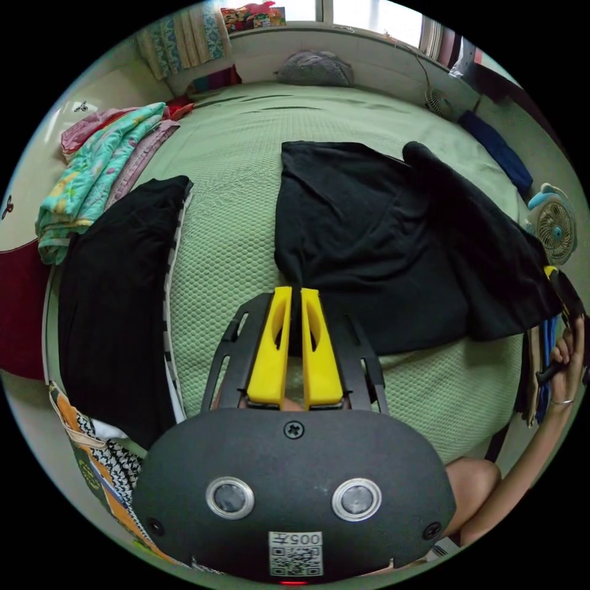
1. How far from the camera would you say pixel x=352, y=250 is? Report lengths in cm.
approximately 23.0 centimeters
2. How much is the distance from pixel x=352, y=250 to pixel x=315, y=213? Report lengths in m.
approximately 0.084 meters
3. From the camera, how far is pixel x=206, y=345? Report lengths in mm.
approximately 209 millimeters
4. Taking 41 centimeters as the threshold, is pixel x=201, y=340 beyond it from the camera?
no
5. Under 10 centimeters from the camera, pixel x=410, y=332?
no
